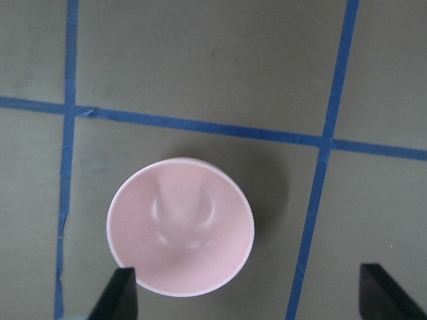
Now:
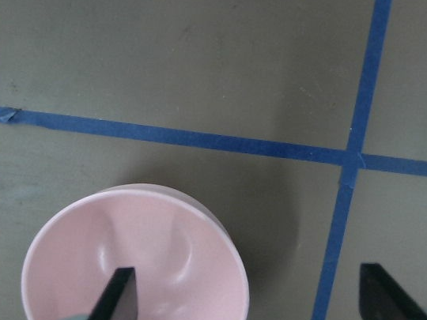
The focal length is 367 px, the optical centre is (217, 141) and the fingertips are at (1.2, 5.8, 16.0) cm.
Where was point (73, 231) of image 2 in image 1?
[137, 191]
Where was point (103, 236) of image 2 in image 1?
[155, 196]
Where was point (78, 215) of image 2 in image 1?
[141, 180]
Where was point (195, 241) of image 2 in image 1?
[217, 199]
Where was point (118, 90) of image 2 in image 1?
[164, 94]
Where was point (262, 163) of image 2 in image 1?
[263, 145]
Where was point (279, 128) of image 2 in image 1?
[275, 121]
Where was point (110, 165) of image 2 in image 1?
[158, 147]
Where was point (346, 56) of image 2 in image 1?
[322, 71]
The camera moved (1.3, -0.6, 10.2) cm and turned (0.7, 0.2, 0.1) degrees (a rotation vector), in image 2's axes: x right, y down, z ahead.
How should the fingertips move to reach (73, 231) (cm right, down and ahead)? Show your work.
Match in image 1: (137, 191)
Lens distortion: small
Without the rotation = (137, 191) rotated by (-0.7, -0.2, -0.1) degrees = (136, 196)
Parallax in x = 136 - 73 = 63 px
Pixels from centre = 136 - 217 = -81 px
Depth = (focal length · move right - pixels from centre · move ahead) / parallax = (367 · 1.3 - (-81) · 10.2) / 63 = (477.1 - (-826.2)) / 63 = 1303.3 / 63 = 20.7 cm
Right of the camera = (x - centre x) · depth / focal length = (73 - 217) · 20.7 / 367 = -8.1 cm
Down from the camera = (y - centre y) · depth / focal length = (231 - 141) · 20.7 / 367 = 5.1 cm
Offset = (right, down, depth) - fingertips = (-8.1, 5.1, 20.7) - (1.2, 5.8, 16.0) = (-9.3, -0.7, 4.7) cm
If I closed now, would that point be between the fingertips? no
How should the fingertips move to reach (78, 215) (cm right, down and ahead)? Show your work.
Match in image 1: (141, 180)
Lens distortion: small
Without the rotation = (141, 180) rotated by (-0.7, -0.2, -0.1) degrees = (140, 185)
Parallax in x = 140 - 78 = 62 px
Pixels from centre = 140 - 217 = -77 px
Depth = (focal length · move right - pixels from centre · move ahead) / parallax = (367 · 1.3 - (-77) · 10.2) / 62 = (477.1 - (-785.4)) / 62 = 1262.5 / 62 = 20.4 cm
Right of the camera = (x - centre x) · depth / focal length = (78 - 217) · 20.4 / 367 = -7.7 cm
Down from the camera = (y - centre y) · depth / focal length = (215 - 141) · 20.4 / 367 = 4.1 cm
Offset = (right, down, depth) - fingertips = (-7.7, 4.1, 20.4) - (1.2, 5.8, 16.0) = (-8.9, -1.7, 4.4) cm
If I closed now, would that point be between the fingertips? no
